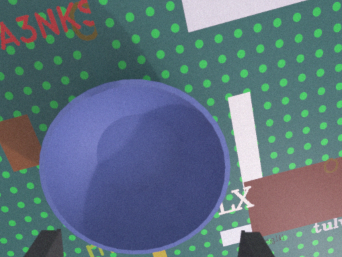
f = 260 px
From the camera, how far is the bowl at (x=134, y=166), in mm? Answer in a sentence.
In camera coordinates, the bowl at (x=134, y=166) has a depth of 185 millimetres.
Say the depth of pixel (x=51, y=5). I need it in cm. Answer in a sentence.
The z-distance from the camera to pixel (x=51, y=5) is 15.8 centimetres.
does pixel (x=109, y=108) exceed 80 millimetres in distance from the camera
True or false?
True.
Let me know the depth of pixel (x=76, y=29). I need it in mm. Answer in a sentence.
Measured from the camera, pixel (x=76, y=29) is 163 millimetres away.
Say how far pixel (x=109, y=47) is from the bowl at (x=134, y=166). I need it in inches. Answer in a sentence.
Pixel (x=109, y=47) and the bowl at (x=134, y=166) sit about 3.3 inches from each other.
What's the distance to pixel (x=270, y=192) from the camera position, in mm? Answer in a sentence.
Looking through the camera, pixel (x=270, y=192) is about 205 millimetres away.
